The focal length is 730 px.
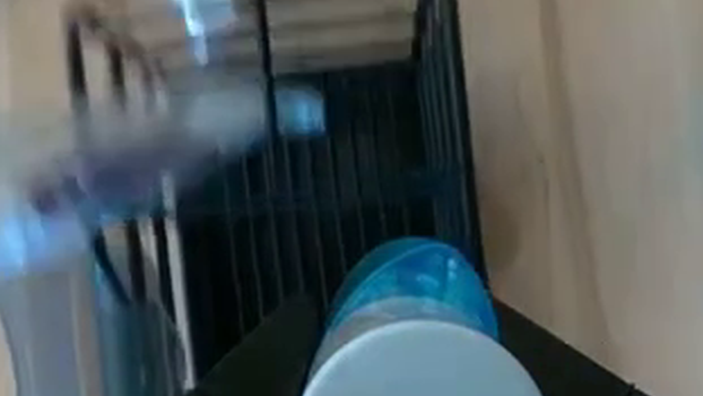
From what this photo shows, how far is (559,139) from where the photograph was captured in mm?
233

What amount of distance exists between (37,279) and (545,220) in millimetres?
166

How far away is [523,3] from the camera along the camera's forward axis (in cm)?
23.6

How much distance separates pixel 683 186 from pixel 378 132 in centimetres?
9.6

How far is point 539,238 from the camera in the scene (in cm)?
23.1

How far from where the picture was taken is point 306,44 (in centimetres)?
23.8

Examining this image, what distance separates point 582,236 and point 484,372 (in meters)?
0.178

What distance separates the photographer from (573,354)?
86 millimetres

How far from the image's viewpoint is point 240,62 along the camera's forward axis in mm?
238

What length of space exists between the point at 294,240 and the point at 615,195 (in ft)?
0.330

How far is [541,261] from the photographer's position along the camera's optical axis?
0.231 metres

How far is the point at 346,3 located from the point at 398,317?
0.188 meters

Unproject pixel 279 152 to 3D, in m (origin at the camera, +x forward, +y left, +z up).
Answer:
(0.222, 0.022, 0.014)

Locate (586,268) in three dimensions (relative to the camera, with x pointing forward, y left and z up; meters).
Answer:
(0.230, -0.073, -0.022)

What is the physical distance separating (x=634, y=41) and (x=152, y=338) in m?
0.173

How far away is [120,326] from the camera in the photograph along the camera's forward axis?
141mm

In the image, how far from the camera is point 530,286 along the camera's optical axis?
23.0 cm

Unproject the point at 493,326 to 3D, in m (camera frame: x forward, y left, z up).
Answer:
(0.082, -0.016, -0.014)
